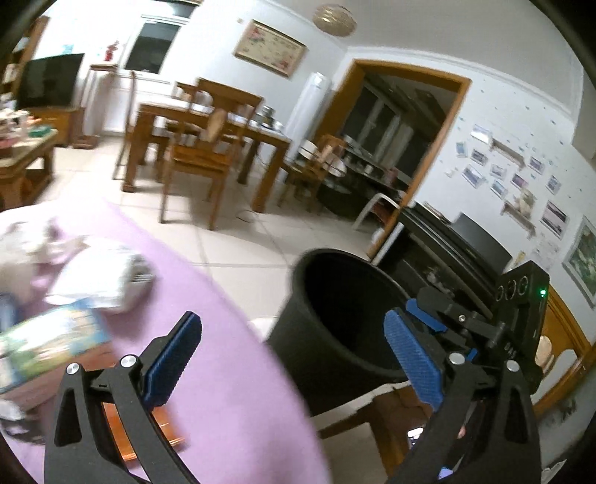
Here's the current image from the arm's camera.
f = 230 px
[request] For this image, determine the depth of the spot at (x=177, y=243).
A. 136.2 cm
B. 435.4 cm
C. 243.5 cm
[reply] A.
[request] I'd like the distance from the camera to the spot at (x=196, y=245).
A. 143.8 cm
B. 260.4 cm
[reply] A.
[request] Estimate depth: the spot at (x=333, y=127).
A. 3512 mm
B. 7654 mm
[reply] A.
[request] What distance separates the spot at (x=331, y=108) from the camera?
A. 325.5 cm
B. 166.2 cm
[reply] A.
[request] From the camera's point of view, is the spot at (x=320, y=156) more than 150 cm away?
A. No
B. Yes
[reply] B.
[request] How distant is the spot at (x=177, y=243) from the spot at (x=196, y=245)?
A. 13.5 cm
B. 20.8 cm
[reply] A.
